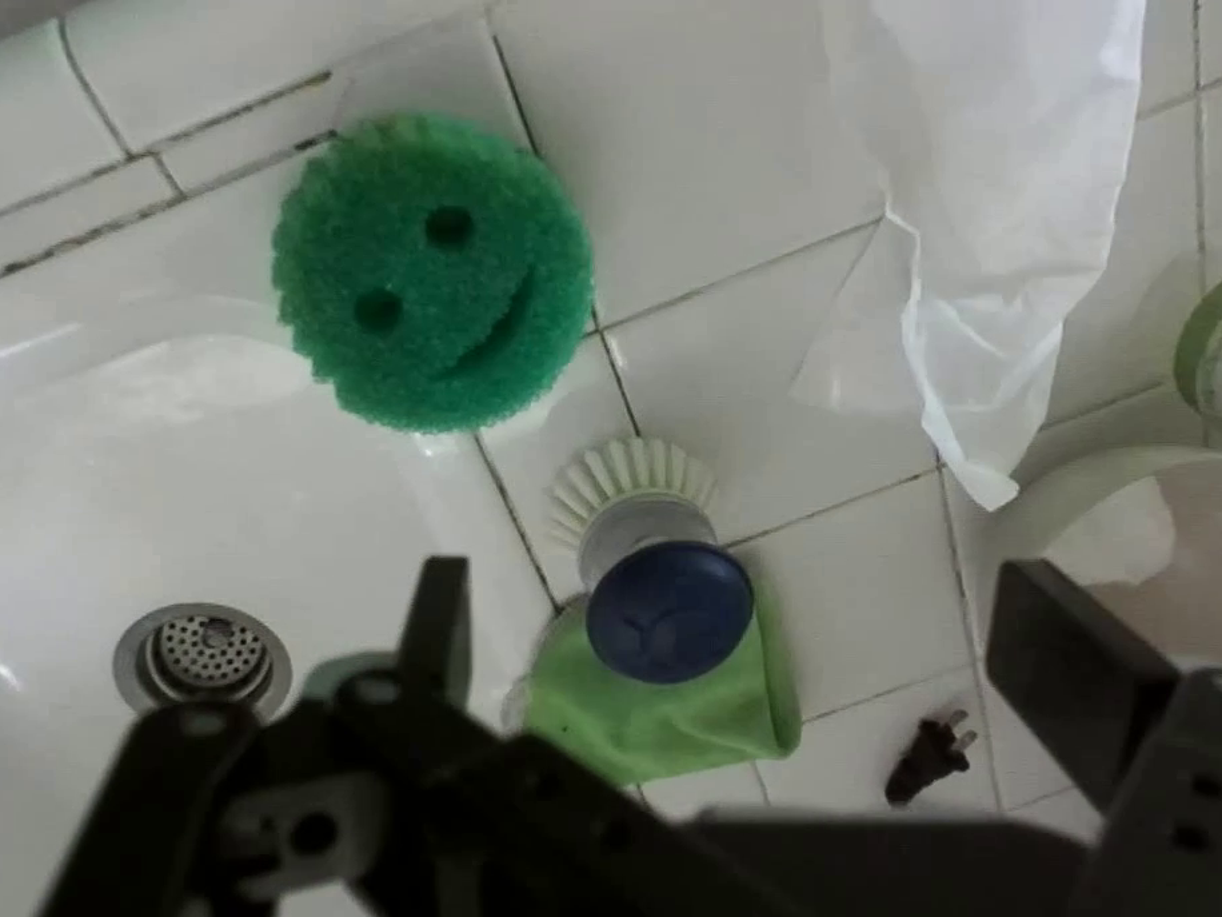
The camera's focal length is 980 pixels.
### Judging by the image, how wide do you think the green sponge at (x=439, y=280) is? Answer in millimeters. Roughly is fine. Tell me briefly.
95mm wide.

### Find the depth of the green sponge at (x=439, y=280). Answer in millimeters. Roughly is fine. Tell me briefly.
Looks like 298mm.

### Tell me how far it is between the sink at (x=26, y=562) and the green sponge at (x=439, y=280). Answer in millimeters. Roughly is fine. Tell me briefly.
Roughly 422mm.

